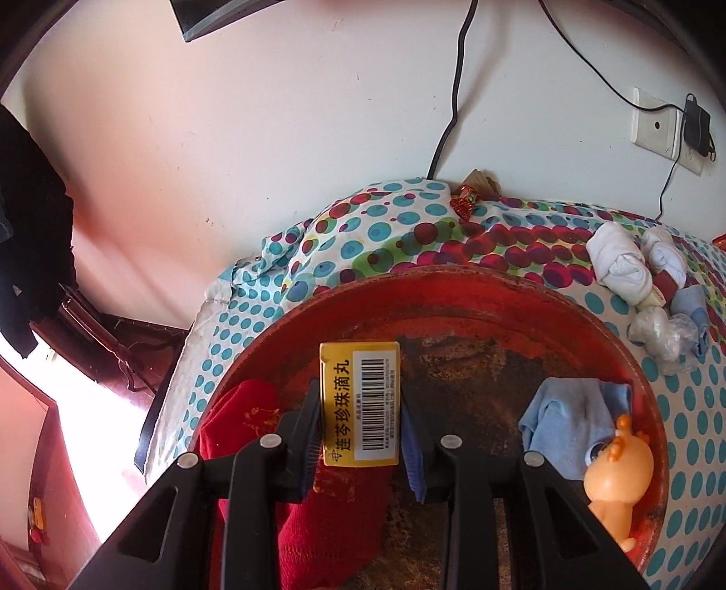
Estimate how far point (481, 139) lies from point (439, 391) in the physical scene. They're about 291 mm apart.
From the camera's point of view, which is nearer: point (497, 402) or point (404, 250)? Point (497, 402) is nearer.
camera to point (261, 369) distance pls About 196 mm.
From point (404, 250), how far is point (261, 369)? roughly 171 mm
what is distance of point (187, 192) to the camera About 438 mm from the camera.
Depth estimate for point (439, 391), please. I'd estimate 181 mm.
